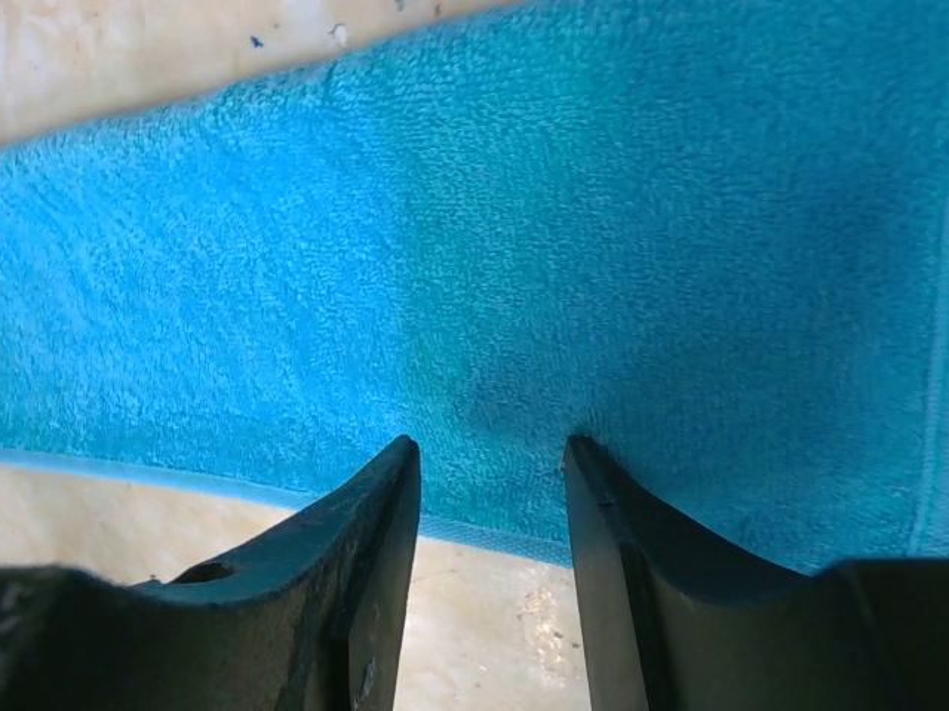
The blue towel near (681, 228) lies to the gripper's right.
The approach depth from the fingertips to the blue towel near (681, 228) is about 1.5 cm.
